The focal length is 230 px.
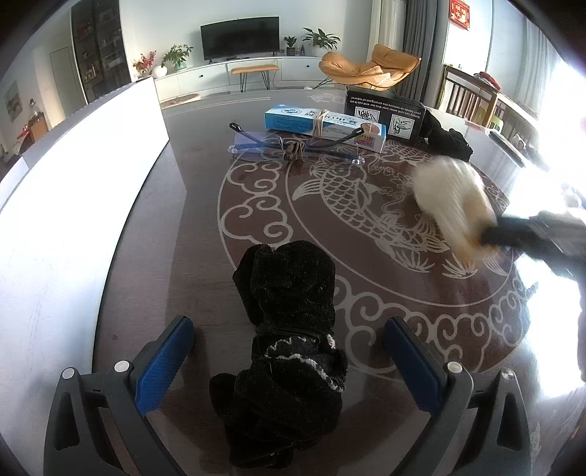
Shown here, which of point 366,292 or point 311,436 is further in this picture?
point 366,292

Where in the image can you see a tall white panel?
(92, 201)

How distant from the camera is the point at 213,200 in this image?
0.179 meters

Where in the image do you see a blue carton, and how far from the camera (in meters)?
(326, 126), 0.227 meters

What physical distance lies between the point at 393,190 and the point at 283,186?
0.101 meters

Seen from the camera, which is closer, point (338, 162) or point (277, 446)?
point (277, 446)

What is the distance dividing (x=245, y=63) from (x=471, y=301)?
2736 mm

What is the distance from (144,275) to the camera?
13.8 centimetres

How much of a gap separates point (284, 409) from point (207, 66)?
281.8cm

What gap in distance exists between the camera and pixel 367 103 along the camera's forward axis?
0.725ft

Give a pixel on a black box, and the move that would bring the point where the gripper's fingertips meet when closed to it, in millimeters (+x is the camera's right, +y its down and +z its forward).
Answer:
(385, 114), offset (123, -207, 91)

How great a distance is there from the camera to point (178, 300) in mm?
128

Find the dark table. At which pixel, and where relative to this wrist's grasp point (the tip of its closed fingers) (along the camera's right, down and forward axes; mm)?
(205, 256), offset (-55, -32, 16)

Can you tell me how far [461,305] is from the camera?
120 mm

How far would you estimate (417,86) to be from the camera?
1.632 metres

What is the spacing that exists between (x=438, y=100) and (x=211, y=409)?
2774 mm

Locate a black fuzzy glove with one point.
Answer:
(293,315)

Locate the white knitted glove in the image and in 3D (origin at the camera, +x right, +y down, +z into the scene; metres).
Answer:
[454,198], at (0.115, -0.037, 0.119)

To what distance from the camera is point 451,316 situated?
116 mm

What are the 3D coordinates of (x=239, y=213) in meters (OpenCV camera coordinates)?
(-0.036, -0.030, 0.169)

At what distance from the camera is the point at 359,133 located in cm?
21.0

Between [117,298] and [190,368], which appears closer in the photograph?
[190,368]

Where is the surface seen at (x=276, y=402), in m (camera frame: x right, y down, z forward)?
(-0.003, 0.049, 0.062)
